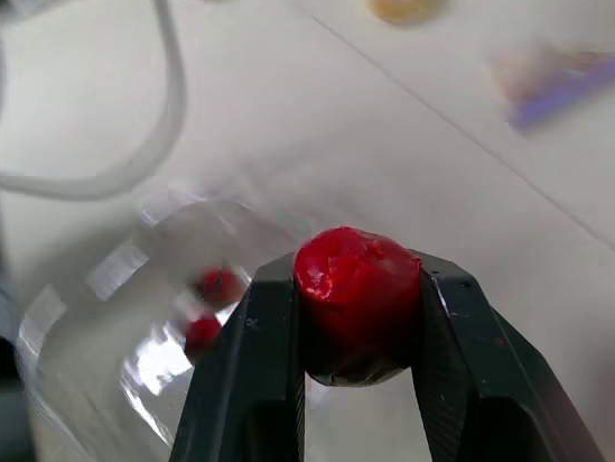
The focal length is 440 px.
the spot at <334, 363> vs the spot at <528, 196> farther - the spot at <528, 196>
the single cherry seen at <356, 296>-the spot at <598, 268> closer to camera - the single cherry seen at <356, 296>
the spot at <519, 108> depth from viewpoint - 37.8cm
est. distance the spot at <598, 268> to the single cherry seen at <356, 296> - 28.2cm
